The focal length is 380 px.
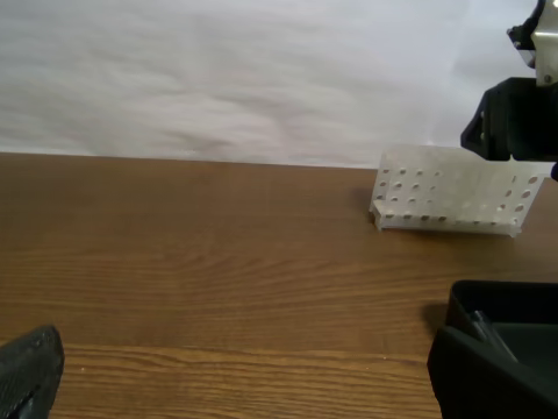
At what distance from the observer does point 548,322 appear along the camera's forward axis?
0.361 metres

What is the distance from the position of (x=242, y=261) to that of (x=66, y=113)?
16.01 inches

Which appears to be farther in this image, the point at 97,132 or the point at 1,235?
the point at 97,132

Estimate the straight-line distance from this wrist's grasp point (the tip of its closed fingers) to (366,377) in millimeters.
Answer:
232

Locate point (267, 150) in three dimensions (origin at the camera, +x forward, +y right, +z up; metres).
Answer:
(0.631, -0.020, 0.098)

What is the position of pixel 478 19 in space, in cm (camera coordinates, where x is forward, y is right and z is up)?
(54.7, 27.6, 26.4)

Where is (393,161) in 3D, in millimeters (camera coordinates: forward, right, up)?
(463, 135, 58)

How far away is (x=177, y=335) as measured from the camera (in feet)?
1.017

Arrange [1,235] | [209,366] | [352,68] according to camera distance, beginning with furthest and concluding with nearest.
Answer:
1. [352,68]
2. [1,235]
3. [209,366]

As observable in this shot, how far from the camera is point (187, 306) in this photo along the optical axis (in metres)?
0.340

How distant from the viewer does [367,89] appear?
587mm

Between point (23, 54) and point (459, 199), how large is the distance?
0.641 meters

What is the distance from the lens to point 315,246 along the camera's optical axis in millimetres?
442

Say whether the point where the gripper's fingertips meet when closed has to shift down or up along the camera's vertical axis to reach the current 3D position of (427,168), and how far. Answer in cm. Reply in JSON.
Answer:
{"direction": "up", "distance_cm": 8.4}

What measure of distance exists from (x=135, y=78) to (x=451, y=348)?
1.908 ft

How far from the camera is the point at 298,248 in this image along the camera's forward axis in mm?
436

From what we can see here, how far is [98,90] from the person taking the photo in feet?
1.844

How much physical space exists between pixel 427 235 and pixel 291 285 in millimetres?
206

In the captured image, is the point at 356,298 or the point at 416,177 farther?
the point at 416,177

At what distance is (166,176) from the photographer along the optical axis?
567 mm

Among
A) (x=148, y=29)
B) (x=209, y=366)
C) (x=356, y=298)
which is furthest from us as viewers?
(x=148, y=29)

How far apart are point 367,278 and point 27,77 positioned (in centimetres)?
57.2

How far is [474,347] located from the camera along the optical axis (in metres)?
0.088

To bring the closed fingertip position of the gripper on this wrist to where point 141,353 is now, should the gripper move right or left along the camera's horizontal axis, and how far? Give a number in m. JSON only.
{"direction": "left", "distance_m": 0.101}

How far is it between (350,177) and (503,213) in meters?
0.215

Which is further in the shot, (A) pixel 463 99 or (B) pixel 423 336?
(A) pixel 463 99

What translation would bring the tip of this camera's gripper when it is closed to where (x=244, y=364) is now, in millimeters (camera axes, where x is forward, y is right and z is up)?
(197, -18, -86)
